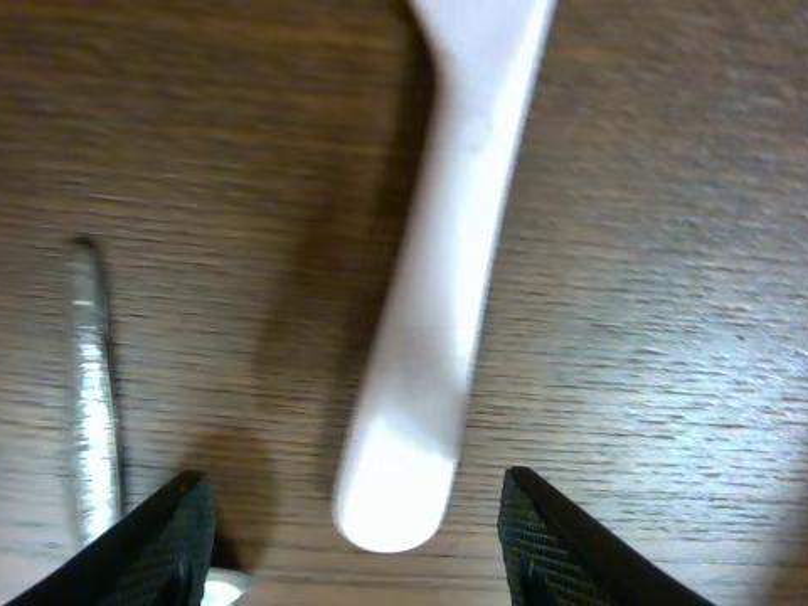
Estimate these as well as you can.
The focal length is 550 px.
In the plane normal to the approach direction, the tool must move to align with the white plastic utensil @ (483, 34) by 2 cm right and 7 cm up.
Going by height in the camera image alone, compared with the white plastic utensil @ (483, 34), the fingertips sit lower.
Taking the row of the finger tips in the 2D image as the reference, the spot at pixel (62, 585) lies below it.
